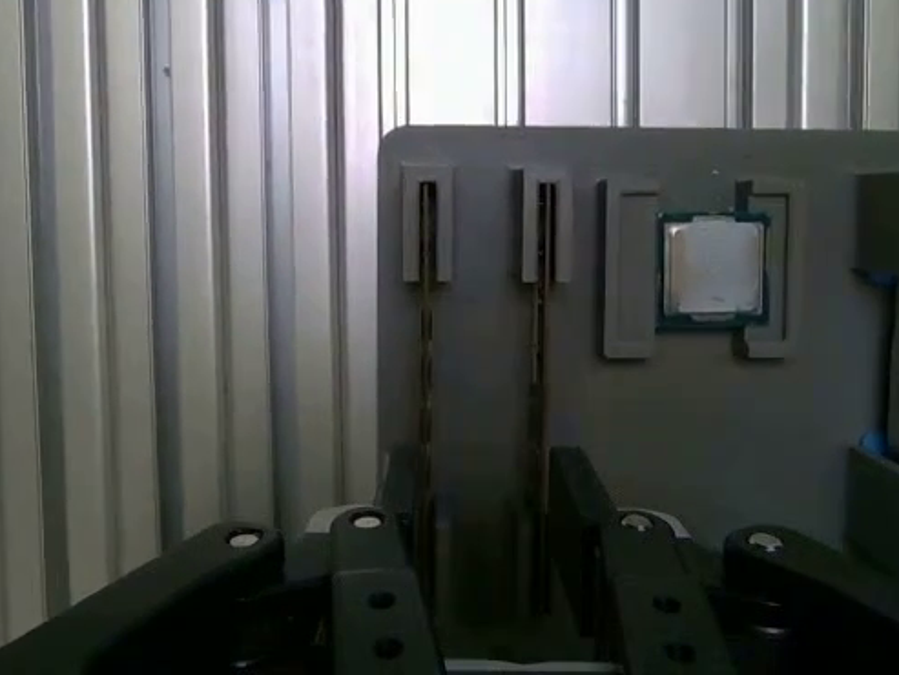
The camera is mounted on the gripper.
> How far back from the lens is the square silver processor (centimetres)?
The depth at the square silver processor is 22.6 cm.
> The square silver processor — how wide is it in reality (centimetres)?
Measured across, the square silver processor comes to 3.2 cm.
